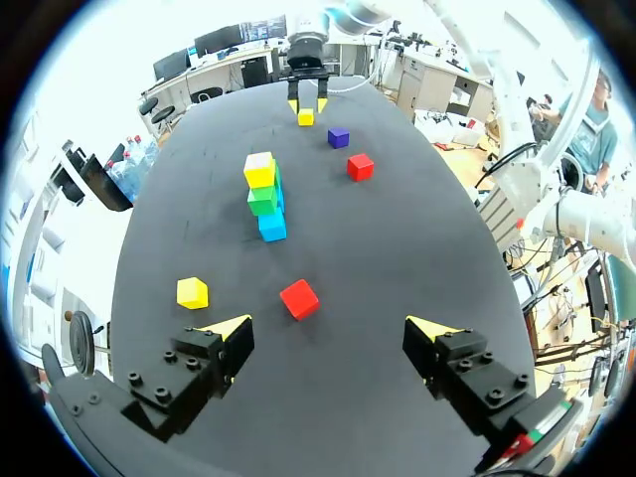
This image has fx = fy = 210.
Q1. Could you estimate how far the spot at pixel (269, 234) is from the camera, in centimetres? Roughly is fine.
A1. Somewhere near 26 centimetres.

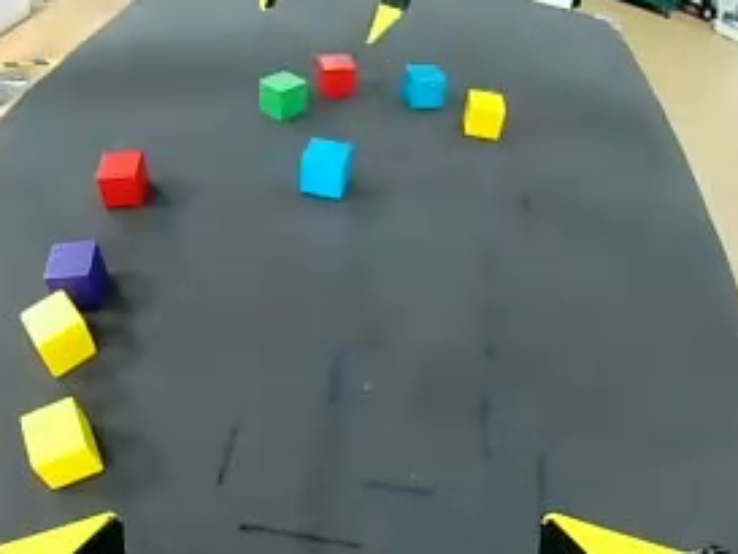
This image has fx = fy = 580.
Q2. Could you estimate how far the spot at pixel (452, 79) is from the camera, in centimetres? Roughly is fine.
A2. Somewhere near 56 centimetres.

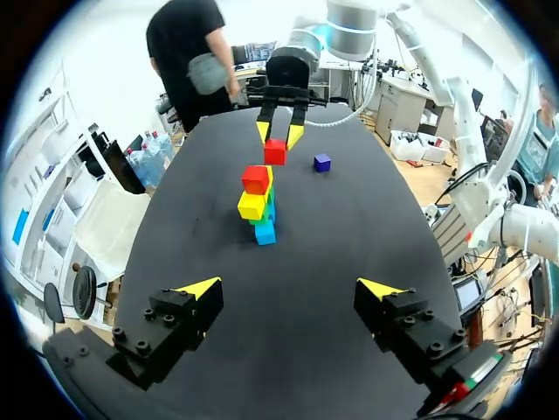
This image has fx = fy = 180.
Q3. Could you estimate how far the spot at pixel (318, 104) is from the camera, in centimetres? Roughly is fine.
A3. Somewhere near 27 centimetres.

